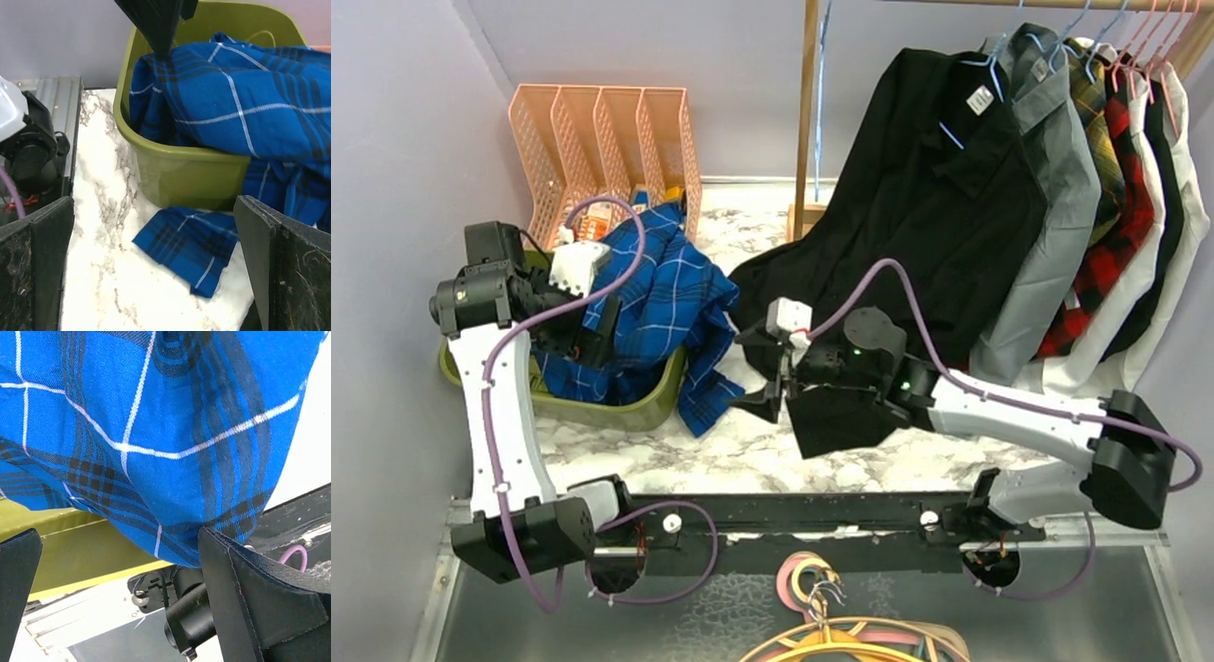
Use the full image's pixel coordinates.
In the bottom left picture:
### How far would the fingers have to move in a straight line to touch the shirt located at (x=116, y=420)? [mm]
60

